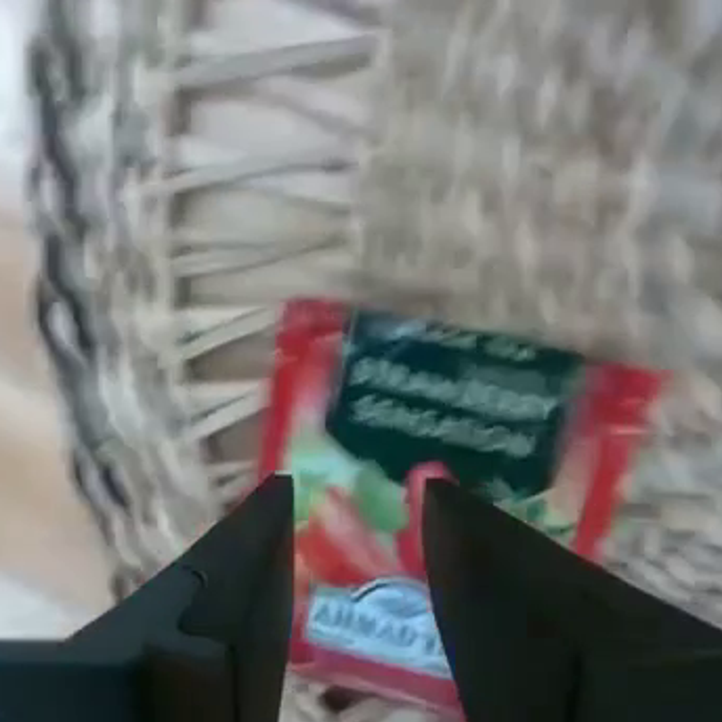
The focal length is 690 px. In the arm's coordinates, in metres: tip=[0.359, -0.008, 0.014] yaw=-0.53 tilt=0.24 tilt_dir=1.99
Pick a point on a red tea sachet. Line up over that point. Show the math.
Red tea sachet: pixel (481, 420)
Where the gripper would land: (368, 470)
Error right in the picture: about 0.020 m
Error up in the picture: about 0.009 m
Picture right, in the arm's axes = (cos(yaw), sin(yaw)) = (cos(-0.53), sin(-0.53)) = (0.863, -0.506)
Picture up, in the arm's axes = (-sin(yaw), cos(yaw)) = (0.506, 0.863)
Move = error right * picture right + error up * picture up = 0.020 * (0.863, -0.506) + 0.009 * (0.506, 0.863) = (0.022, -0.002) m
Target = tip + move = (0.359, -0.008) + (0.022, -0.002) = (0.381, -0.010) m
Length of the move = sqrt(0.022^2 + (-0.002)^2) = 0.022 m
Already lined up (within 0.02 m)? 0.022 >= 0.02, so no
